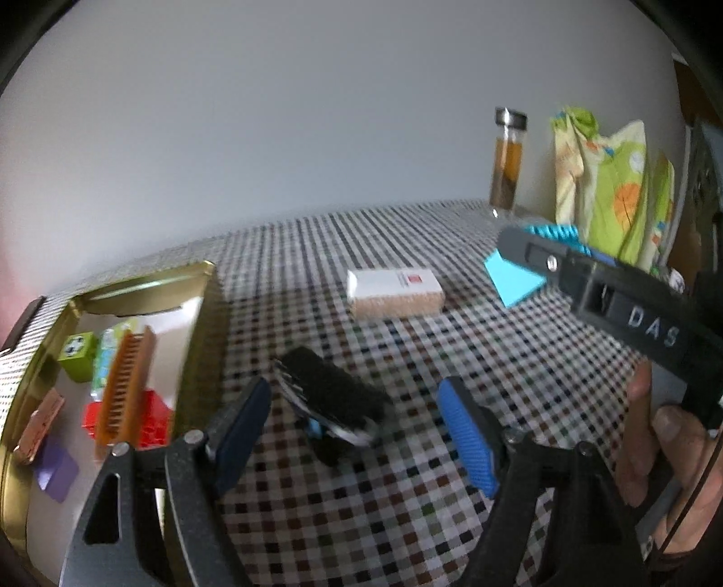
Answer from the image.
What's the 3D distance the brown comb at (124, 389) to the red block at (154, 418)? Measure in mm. Roughly 24 mm
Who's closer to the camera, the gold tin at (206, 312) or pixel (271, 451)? Pixel (271, 451)
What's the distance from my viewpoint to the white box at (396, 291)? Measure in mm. Roughly 219 mm
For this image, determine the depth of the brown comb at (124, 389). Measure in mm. Roughly 109 mm
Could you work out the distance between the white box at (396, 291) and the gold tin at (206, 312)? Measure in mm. Roughly 145 mm
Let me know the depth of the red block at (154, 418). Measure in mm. Roughly 115 mm
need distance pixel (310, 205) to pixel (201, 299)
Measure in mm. Roughly 314 mm
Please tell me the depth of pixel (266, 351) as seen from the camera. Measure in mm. Roughly 203 mm
